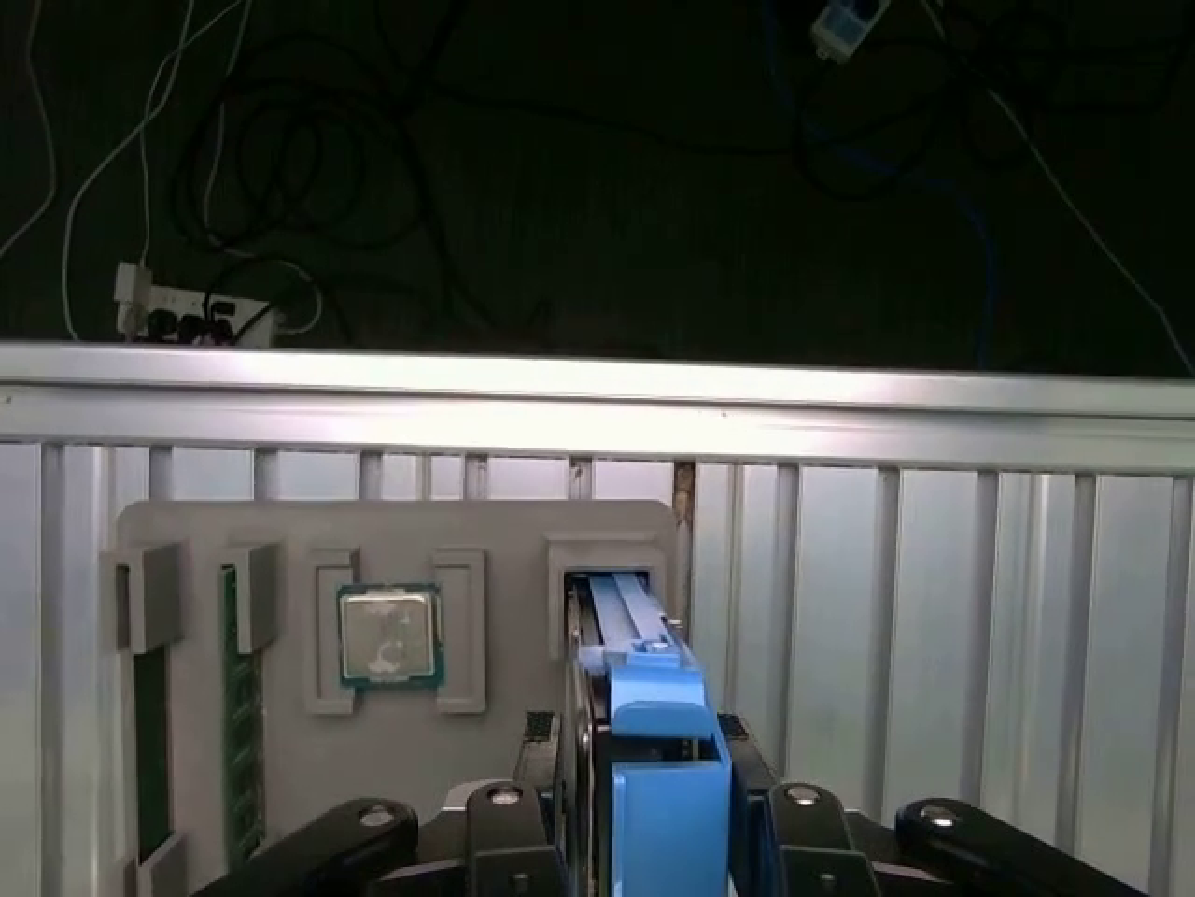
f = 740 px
If this photo were printed on thin paper and viewed from the back against a light, which side would the processor chip at x=389, y=634 be on, left or right?
right

From the camera's view, which way should the processor chip at x=389, y=634 be slid if it is meant to get closer to the disk sideways: left or right?
right

